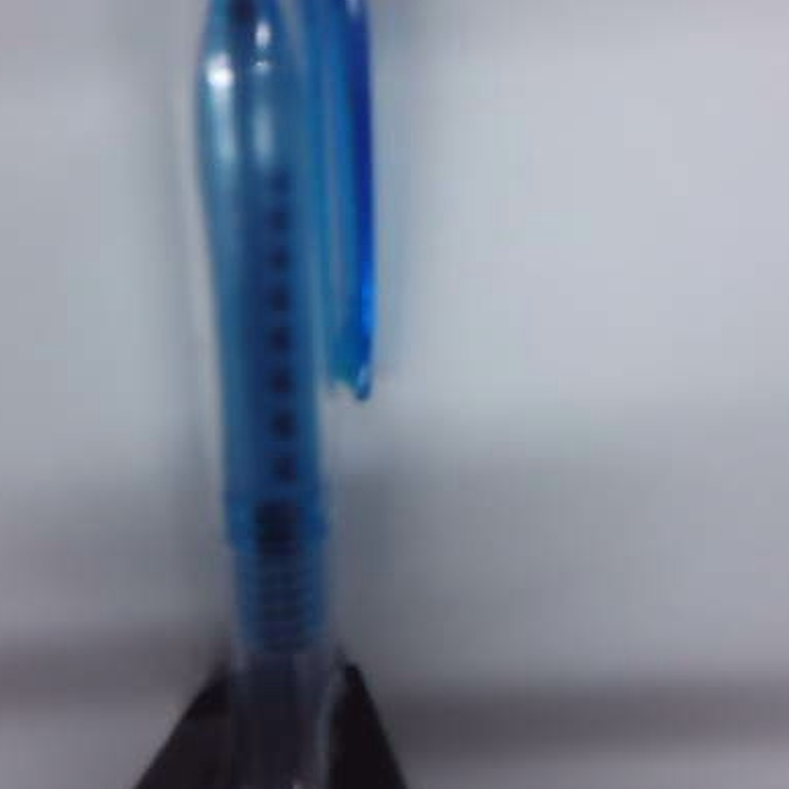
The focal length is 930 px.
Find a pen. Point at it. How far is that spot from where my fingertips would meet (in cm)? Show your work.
Where the fingertips would meet: at (286, 686), depth ≈ 9.6 cm
Pen: at (283, 76), depth ≈ 7.9 cm
Forward = object depth − fingertip depth = 7.9 − 9.6 = -1.7 cm
Right of the fingertips ≈ 0.1 cm
Down from the fingertips ≈ -5.8 cm
Distance = √(forward² + right² + down²) = √((-1.7)² + 0.1² + (-5.8)²) = 6.0 cm
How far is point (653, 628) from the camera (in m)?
0.11
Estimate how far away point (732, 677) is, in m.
0.11
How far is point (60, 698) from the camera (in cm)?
11.2
